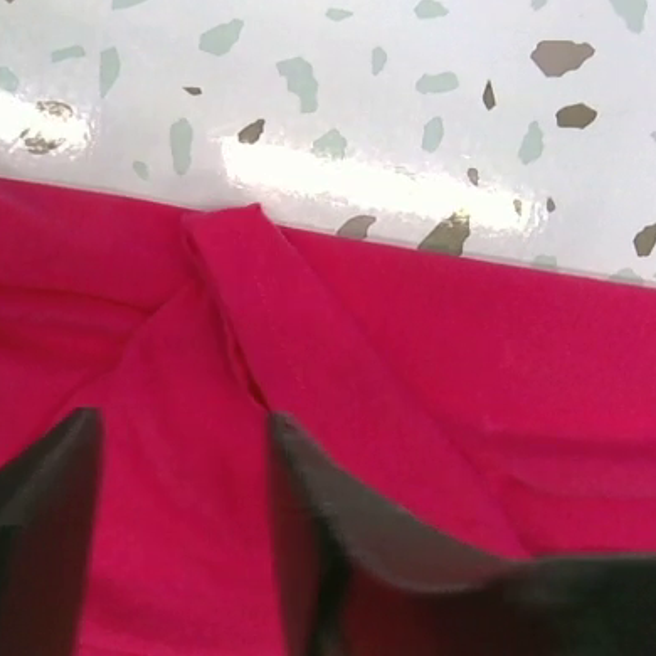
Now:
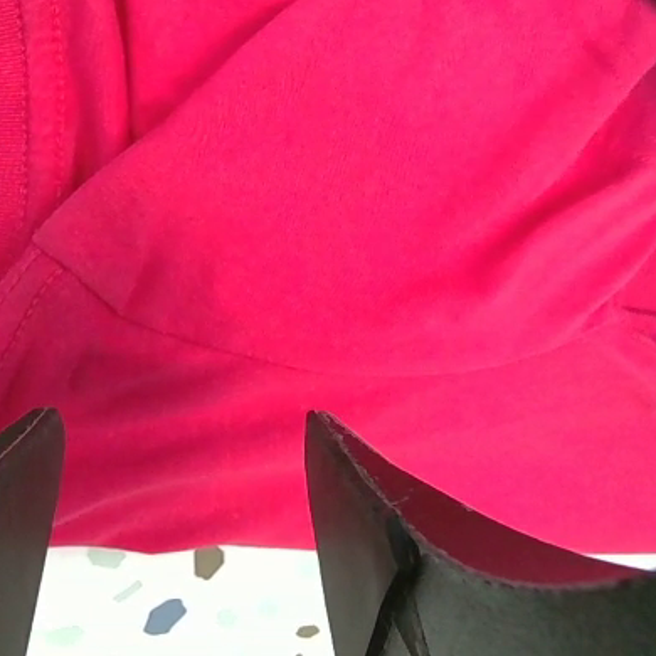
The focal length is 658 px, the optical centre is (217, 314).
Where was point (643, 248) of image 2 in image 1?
out of view
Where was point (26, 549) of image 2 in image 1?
on the gripper
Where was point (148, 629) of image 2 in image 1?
out of view
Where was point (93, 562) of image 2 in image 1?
out of view
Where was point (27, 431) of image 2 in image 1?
on the gripper
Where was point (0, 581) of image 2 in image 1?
on the gripper
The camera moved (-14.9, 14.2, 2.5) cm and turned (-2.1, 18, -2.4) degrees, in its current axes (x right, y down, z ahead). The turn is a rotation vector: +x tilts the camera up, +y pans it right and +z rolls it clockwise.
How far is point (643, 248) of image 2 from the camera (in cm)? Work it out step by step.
In image 1: out of view, so can't triangulate
Estimated depth ~ 22.5 cm
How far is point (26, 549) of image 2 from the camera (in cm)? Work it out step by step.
In image 1: it moves with the camera, so can't triangulate
Estimated depth ~ 11.8 cm
